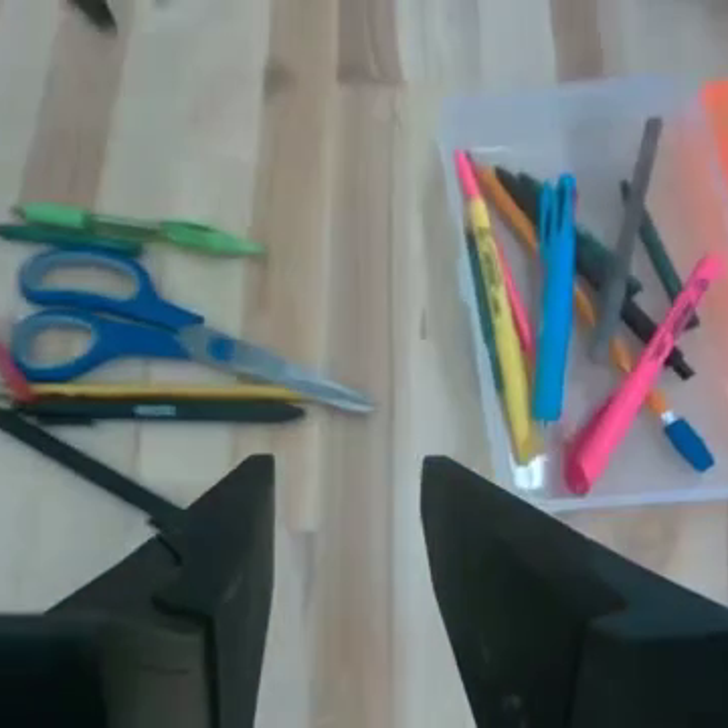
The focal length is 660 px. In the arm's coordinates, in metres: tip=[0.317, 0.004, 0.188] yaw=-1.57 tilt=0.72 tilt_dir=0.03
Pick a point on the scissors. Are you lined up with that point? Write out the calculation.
Scissors: pixel (144, 326)
Spot straight below the gripper: (318, 567)
Error right in the image ≈ -0.088 m
Error up in the image ≈ 0.119 m
Image right, in the arm's axes = (cos(yaw), sin(yaw)) = (cos(-1.57), sin(-1.57)) = (0.001, -1.000)
Image up, in the arm's axes = (-sin(yaw), cos(yaw)) = (1.000, 0.001)
Move = error right · image right + error up · image up = -0.088 · (0.001, -1.000) + 0.119 · (1.000, 0.001) = (0.119, 0.088) m
Goal = tip + move = (0.317, 0.004) + (0.119, 0.088) = (0.436, 0.092) m
Distance to move = √(0.119² + 0.088²) = 0.148 m
Lined up (within 0.02 m)? 0.148 ≥ 0.02, so no
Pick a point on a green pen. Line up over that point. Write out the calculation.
Green pen: pixel (193, 235)
Spot straight below the gripper: (318, 567)
Error right in the image ≈ -0.065 m
Error up in the image ≈ 0.171 m
Image right, in the arm's axes = (cos(yaw), sin(yaw)) = (cos(-1.57), sin(-1.57)) = (0.001, -1.000)
Image up, in the arm's axes = (-sin(yaw), cos(yaw)) = (1.000, 0.001)
Move = error right · image right + error up · image up = -0.065 · (0.001, -1.000) + 0.171 · (1.000, 0.001) = (0.171, 0.065) m
Goal = tip + move = (0.317, 0.004) + (0.171, 0.065) = (0.488, 0.069) m
Distance to move = √(0.171² + 0.065²) = 0.183 m
Lined up before moving (within 0.02 m)? 0.183 ≥ 0.02, so no
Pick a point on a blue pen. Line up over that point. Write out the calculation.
Blue pen: pixel (557, 221)
Spot straight below the gripper: (318, 567)
Error right in the image ≈ 0.122 m
Error up in the image ≈ 0.167 m
Image right, in the arm's axes = (cos(yaw), sin(yaw)) = (cos(-1.57), sin(-1.57)) = (0.001, -1.000)
Image up, in the arm's axes = (-sin(yaw), cos(yaw)) = (1.000, 0.001)
Move = error right · image right + error up · image up = 0.122 · (0.001, -1.000) + 0.167 · (1.000, 0.001) = (0.167, -0.122) m
Goal = tip + move = (0.317, 0.004) + (0.167, -0.122) = (0.484, -0.118) m
Distance to move = √(0.167² + (-0.122)²) = 0.207 m
Lined up before moving (within 0.02 m)? 0.207 ≥ 0.02, so no
